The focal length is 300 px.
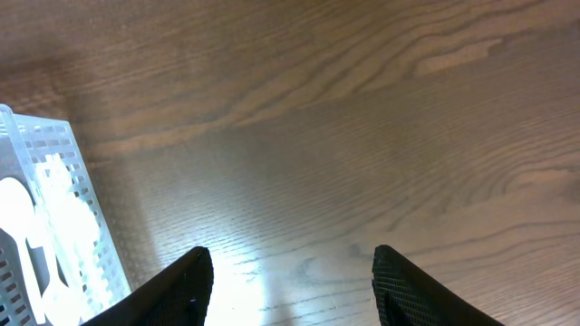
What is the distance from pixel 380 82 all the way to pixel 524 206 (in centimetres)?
26.1

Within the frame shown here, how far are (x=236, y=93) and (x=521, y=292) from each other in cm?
47.0

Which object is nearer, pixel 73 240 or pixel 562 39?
pixel 73 240

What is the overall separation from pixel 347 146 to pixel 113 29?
29.0 cm

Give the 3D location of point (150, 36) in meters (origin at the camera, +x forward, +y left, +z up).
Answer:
(0.317, 0.148, 0.136)

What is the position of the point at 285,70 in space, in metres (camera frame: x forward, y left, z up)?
(0.337, 0.002, 0.105)

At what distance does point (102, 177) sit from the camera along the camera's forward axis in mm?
329

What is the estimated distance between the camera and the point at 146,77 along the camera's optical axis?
1.056 ft

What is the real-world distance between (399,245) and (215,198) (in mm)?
240

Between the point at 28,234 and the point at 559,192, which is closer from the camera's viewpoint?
the point at 28,234

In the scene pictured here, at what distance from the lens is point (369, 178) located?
36.3 cm

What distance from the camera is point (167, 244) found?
0.34 m

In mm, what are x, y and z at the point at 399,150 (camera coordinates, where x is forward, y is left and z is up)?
(363, -138, 13)

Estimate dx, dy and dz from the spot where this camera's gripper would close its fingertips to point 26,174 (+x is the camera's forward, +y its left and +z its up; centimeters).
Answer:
(14.2, 21.2, 2.4)

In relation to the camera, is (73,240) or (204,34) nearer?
(73,240)

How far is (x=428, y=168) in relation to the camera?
0.37 metres

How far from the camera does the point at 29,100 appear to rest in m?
0.31

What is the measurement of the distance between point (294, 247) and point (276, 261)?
2.8cm

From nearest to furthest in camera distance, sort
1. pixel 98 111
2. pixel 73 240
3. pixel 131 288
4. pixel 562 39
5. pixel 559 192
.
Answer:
1. pixel 73 240
2. pixel 98 111
3. pixel 131 288
4. pixel 562 39
5. pixel 559 192

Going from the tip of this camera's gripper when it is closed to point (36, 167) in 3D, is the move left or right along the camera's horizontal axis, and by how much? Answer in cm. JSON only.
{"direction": "left", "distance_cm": 20.9}

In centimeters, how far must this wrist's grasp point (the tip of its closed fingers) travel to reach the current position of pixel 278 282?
29.5

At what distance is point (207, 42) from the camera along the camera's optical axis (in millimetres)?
324

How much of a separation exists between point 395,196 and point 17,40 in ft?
1.49

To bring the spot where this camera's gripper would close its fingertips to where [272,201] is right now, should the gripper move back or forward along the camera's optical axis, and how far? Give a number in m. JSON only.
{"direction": "forward", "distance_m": 0.258}

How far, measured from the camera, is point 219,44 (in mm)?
326

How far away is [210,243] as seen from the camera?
0.35 m

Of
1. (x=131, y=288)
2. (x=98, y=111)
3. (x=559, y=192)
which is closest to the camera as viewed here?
(x=98, y=111)
